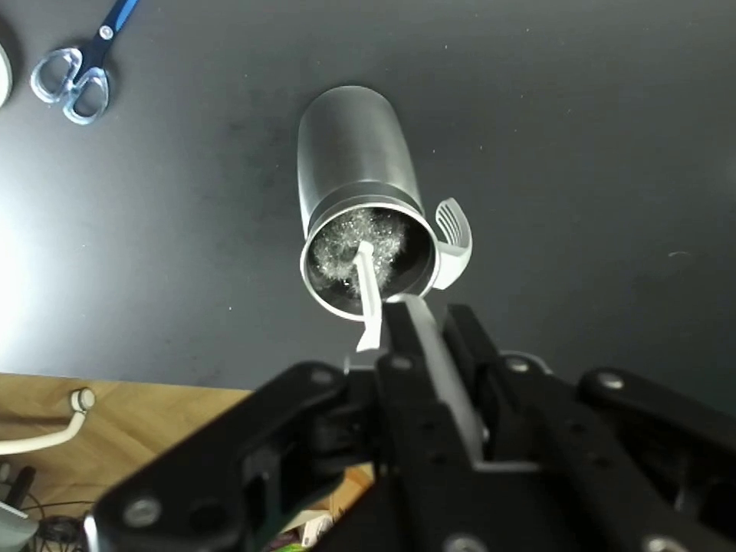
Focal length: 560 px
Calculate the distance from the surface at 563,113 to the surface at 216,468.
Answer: ~0.530 m.
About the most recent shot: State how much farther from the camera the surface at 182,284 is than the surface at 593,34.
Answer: ~0.102 m.
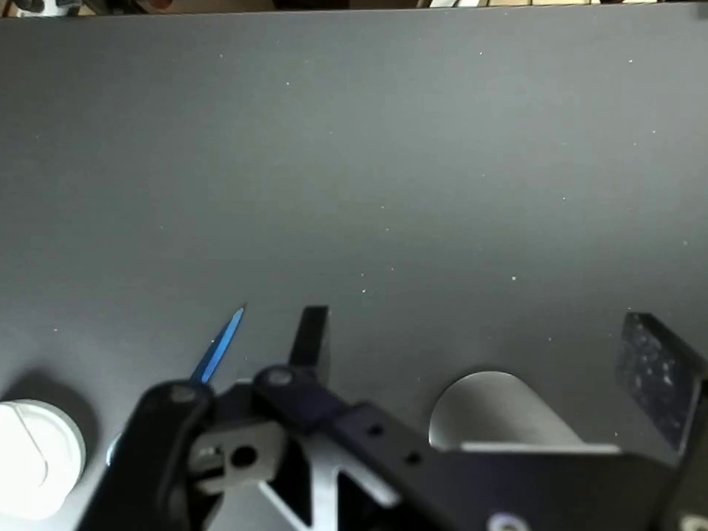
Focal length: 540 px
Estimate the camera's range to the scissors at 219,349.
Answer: ~0.428 m.
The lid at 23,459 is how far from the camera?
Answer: ~0.419 m.
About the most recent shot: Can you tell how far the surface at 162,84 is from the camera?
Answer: ~0.409 m.
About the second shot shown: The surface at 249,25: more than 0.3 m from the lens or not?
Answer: Yes.
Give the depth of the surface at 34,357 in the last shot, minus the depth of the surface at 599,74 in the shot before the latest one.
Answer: -0.100 m.
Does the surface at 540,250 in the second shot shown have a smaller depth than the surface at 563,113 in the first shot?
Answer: Yes.
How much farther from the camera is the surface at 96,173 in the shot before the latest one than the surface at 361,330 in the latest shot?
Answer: 0.099 m.
